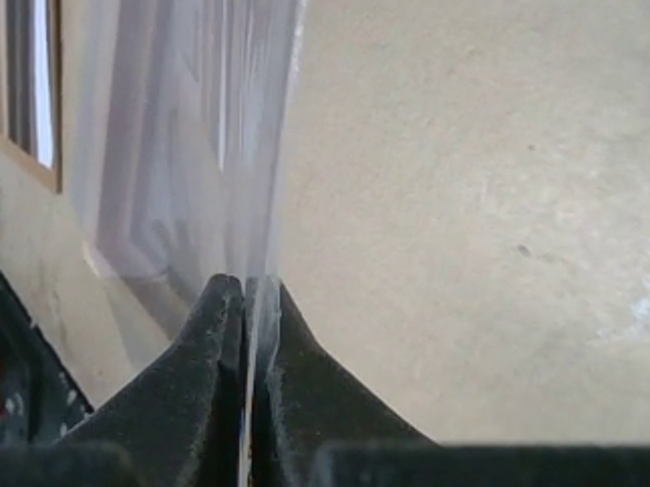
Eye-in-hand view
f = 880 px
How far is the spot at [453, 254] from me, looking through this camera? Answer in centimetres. 24.2 centimetres
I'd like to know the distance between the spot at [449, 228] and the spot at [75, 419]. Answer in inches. 12.6 inches
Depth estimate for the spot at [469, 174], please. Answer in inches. 9.1 inches
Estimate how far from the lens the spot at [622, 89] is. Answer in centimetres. 19.3 centimetres
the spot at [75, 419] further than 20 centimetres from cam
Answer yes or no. Yes
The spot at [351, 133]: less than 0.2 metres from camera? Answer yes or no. No
